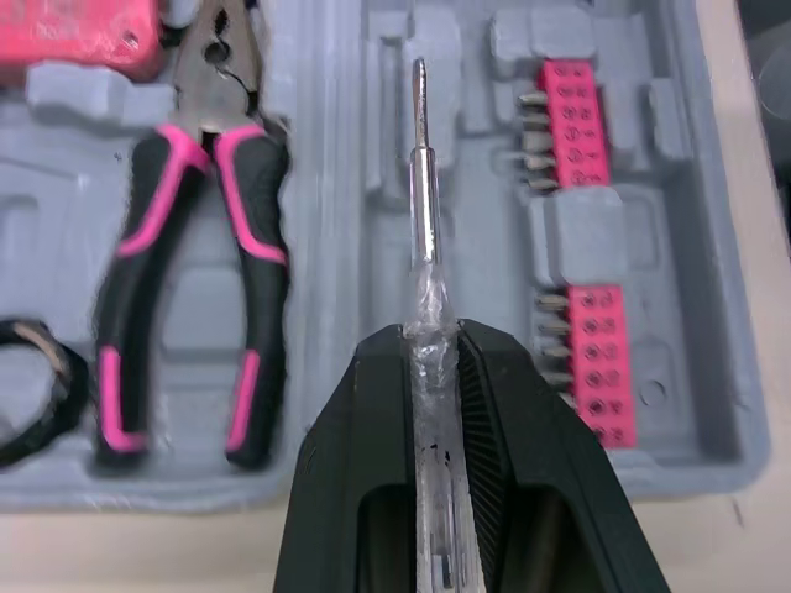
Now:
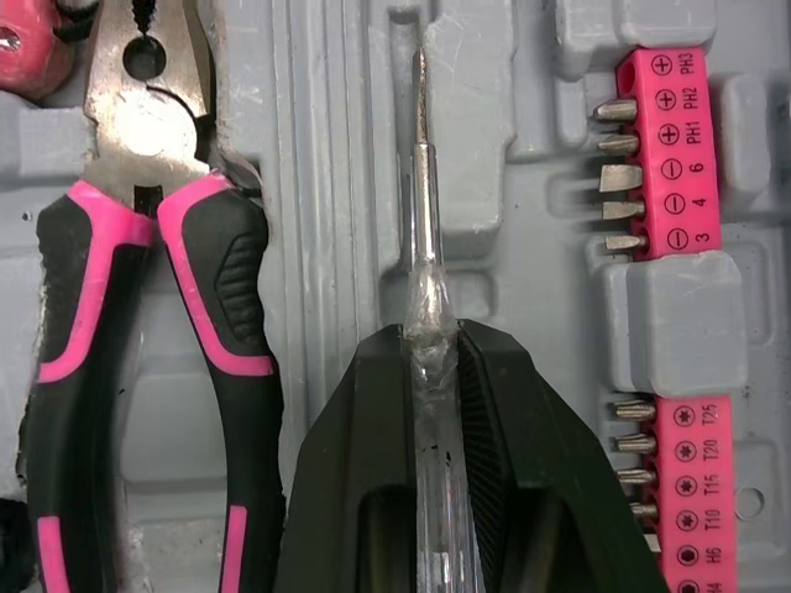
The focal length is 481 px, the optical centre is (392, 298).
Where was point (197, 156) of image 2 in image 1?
[246, 113]
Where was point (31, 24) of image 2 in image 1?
[146, 32]
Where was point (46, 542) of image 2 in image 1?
[105, 366]
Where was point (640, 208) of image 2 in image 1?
[553, 161]
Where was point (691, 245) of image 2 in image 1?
[587, 182]
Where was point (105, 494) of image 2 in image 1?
[148, 354]
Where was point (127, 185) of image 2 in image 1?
[197, 129]
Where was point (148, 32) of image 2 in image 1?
[223, 39]
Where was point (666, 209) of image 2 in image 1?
[569, 158]
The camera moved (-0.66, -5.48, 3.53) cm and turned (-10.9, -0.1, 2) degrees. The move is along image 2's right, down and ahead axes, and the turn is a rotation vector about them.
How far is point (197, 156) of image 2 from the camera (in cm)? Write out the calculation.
In image 1: (246, 113)
Lens distortion: small
With the camera's turn undone = (246, 113) rotated by (10.9, 0.1, -2) degrees = (224, 4)
Shift in y = 4 - 156 = -152 px
Pixels from centre = 4 - 298 = -294 px
Depth = (focal length * move down - pixels from centre * move ahead) / shift = (481 * (-5.48) - (-294) * 3.53) / (-152) = (-2635.88 - (-1037.82)) / (-152) = -1598.06 / (-152) = 10.5 cm
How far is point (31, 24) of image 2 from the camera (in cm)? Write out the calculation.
In image 1: (146, 32)
Lens distortion: small
With the camera's turn undone = (146, 32) rotated by (10.9, 0.1, -2) degrees = (101, -92)
Shift in y = -92 - 24 = -116 px
Pixels from centre = -92 - 298 = -390 px
Depth = (focal length * move down - pixels from centre * move ahead) / shift = (481 * (-5.48) - (-390) * 3.53) / (-116) = (-2635.88 - (-1376.7)) / (-116) = -1259.18 / (-116) = 10.9 cm
